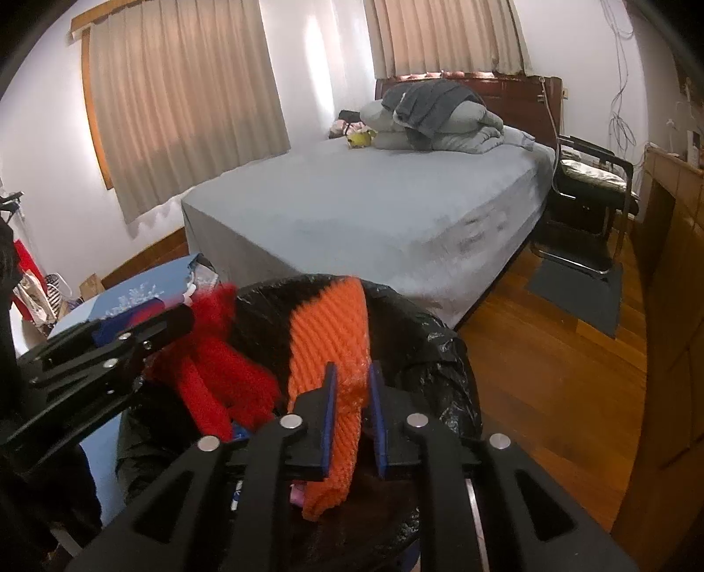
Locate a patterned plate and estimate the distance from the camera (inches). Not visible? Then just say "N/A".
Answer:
N/A
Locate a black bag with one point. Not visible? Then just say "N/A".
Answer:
[436, 348]
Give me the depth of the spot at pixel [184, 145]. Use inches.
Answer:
63.4 inches
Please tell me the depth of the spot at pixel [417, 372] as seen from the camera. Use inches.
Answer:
8.2 inches
